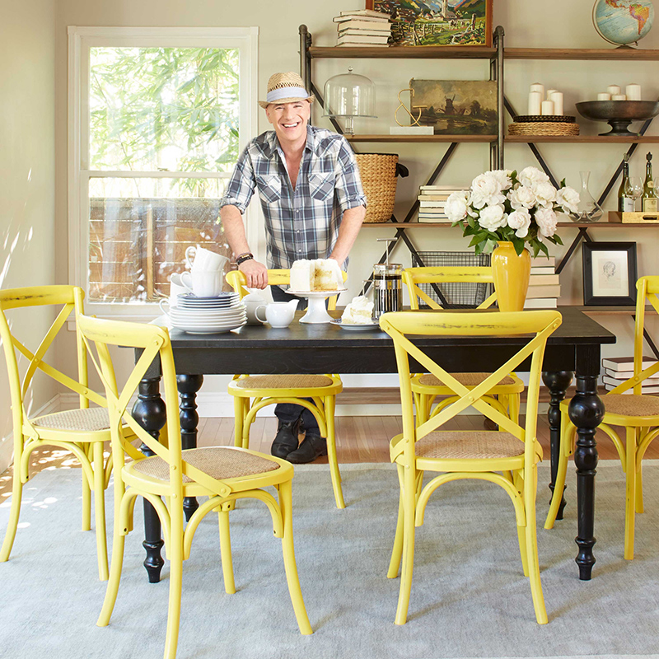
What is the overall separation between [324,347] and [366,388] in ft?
7.61

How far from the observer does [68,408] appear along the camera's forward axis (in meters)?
4.49

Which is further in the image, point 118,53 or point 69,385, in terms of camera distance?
point 118,53

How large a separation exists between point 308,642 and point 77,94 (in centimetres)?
344

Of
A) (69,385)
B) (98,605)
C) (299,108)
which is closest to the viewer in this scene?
(98,605)

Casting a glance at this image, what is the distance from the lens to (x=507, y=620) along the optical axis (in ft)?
6.78

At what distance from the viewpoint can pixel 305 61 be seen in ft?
13.6

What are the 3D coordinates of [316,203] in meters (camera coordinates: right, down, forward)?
(-0.06, -0.59, 3.59)

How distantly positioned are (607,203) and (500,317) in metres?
2.94

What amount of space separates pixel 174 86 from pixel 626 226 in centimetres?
264

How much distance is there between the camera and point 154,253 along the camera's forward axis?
4.48 metres

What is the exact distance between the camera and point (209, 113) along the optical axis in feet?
14.4

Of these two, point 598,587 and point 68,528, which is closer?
point 598,587

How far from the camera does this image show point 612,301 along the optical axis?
4336 millimetres

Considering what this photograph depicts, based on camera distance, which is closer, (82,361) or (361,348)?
(361,348)

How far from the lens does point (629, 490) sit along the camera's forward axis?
2.50 metres

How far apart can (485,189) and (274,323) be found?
77cm

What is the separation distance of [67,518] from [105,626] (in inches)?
34.1

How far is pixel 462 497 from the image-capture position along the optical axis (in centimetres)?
303

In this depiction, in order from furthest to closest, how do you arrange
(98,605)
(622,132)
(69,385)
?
(622,132) → (69,385) → (98,605)

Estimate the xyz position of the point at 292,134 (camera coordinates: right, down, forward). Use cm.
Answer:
(-16, -86, 339)

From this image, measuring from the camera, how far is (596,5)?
4121mm

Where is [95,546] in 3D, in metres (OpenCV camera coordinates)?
(-0.79, 0.73, 2.59)
